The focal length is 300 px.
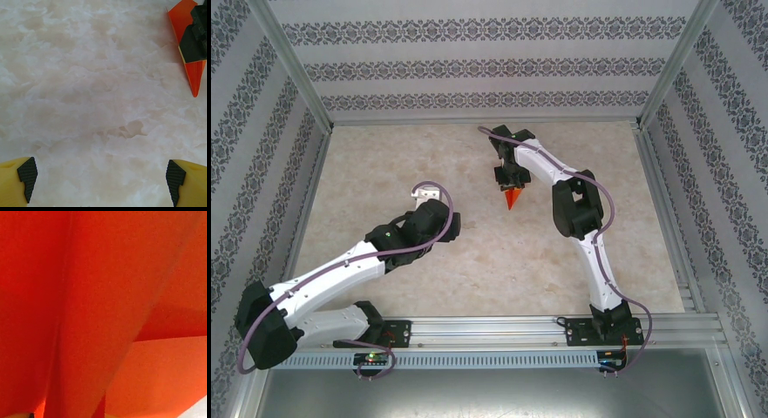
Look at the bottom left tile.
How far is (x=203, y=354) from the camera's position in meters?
0.101

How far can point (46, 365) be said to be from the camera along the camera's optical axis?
86mm

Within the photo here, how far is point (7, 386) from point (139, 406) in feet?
0.154

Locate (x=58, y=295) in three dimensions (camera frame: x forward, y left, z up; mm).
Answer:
(82, 13, 5)

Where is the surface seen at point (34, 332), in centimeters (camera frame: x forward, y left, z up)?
(8.1, 1.9, -0.5)

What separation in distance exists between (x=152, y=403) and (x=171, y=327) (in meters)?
0.028

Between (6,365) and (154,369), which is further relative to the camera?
(154,369)

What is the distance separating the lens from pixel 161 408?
107mm

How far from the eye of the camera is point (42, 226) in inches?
2.92

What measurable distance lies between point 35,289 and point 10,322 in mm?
11

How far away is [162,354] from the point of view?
9.8cm

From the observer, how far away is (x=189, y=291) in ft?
0.308

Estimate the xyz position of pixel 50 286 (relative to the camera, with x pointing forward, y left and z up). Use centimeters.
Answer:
(8.0, 1.5, 0.8)

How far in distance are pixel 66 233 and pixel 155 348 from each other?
45mm

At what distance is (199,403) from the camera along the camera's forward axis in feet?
0.372

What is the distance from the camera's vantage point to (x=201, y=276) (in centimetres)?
9.3

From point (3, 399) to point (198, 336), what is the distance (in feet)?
0.207

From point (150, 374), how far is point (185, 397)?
18mm

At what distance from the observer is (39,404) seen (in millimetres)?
88
